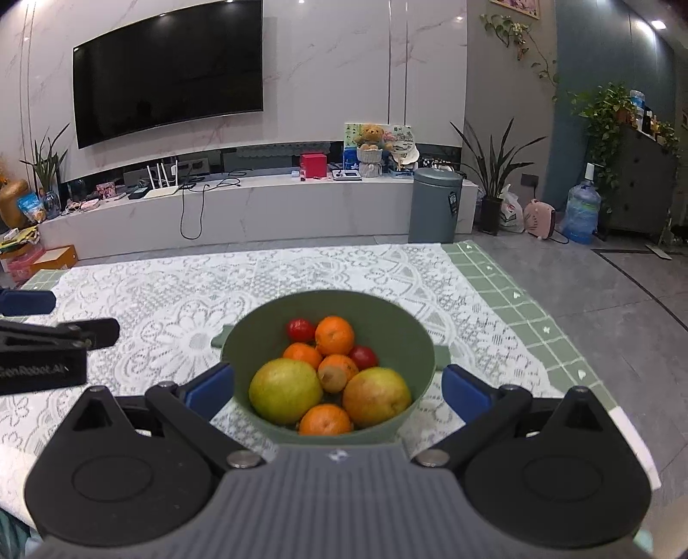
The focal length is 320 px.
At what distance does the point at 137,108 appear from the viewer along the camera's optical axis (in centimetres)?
131.9

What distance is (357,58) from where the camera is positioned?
1446 millimetres

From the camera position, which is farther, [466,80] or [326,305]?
[466,80]

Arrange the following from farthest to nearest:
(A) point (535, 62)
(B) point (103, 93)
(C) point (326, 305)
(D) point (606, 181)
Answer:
1. (D) point (606, 181)
2. (A) point (535, 62)
3. (B) point (103, 93)
4. (C) point (326, 305)

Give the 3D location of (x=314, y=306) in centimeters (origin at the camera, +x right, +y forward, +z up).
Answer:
(-2.7, 36.6, -1.9)

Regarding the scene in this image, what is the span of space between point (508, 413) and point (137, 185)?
2.11m

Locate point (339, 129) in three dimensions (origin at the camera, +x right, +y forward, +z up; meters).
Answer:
(0.004, 1.662, 0.902)

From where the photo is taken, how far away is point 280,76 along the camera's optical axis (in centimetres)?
144.7

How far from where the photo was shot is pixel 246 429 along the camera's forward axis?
11.57 inches

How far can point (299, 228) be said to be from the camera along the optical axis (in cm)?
167.6

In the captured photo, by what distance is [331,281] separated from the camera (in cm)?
53.9

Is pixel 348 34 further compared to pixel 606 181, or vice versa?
pixel 606 181

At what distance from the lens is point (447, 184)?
1390 millimetres

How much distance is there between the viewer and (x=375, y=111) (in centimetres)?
162.5

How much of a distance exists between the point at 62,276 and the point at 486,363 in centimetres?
88.7

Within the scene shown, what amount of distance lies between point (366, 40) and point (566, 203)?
1746 mm

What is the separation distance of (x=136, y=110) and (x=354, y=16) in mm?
1321

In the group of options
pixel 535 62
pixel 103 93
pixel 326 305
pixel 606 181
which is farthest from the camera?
pixel 606 181

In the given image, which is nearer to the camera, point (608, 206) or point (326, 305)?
point (326, 305)

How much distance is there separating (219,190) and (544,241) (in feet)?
6.52

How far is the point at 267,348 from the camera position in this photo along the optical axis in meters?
0.34

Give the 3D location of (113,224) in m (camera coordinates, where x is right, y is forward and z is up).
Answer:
(-1.289, 1.487, 0.374)

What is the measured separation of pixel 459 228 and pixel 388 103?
2.748 feet
